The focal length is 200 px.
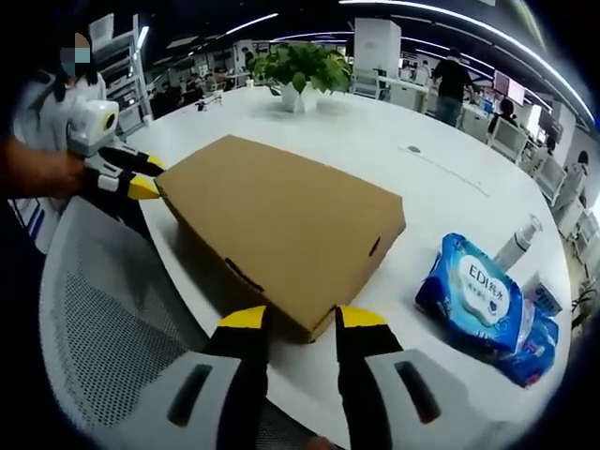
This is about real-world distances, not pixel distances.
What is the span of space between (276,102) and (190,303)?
932 millimetres

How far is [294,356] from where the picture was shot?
0.163m

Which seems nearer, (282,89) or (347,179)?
(347,179)

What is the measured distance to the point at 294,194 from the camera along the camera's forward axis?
18.4 centimetres

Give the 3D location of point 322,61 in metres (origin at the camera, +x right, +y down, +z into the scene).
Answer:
(0.072, -0.547, 0.506)

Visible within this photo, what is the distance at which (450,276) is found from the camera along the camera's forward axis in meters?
0.167

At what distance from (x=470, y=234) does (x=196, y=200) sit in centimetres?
41.7

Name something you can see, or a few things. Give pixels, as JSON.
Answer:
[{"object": "small spray bottle", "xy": [518, 244]}, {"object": "grey mesh chair", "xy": [104, 318]}]

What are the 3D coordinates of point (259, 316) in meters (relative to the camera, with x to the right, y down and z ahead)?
(-0.022, 0.050, 0.094)

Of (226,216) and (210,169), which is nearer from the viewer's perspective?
(226,216)

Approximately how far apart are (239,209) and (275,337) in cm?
13.5

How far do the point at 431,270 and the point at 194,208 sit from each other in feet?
0.970

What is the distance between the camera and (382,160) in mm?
409

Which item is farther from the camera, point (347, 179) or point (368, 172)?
point (368, 172)

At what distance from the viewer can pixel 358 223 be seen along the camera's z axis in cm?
15.5

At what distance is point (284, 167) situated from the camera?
219 millimetres

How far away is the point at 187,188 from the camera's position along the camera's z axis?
208 mm

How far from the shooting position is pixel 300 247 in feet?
0.467
